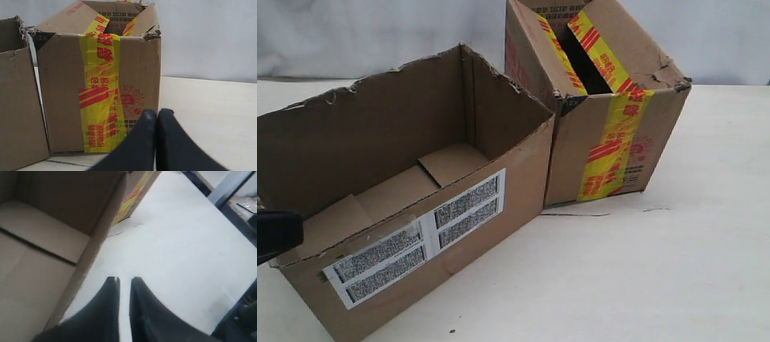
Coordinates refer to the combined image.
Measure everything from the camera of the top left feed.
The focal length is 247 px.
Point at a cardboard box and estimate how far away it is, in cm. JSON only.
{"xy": [10, 109], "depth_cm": 33.1}
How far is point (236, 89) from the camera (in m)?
0.609
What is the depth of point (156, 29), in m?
0.334
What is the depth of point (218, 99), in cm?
55.8
